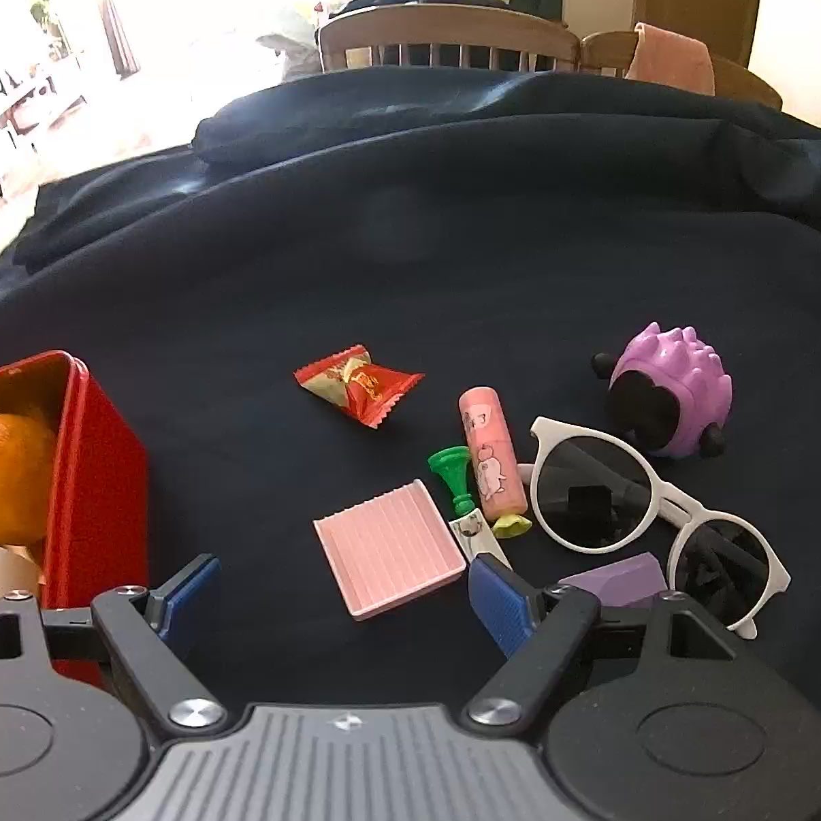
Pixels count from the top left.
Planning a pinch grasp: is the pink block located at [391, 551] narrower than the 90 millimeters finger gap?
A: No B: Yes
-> B
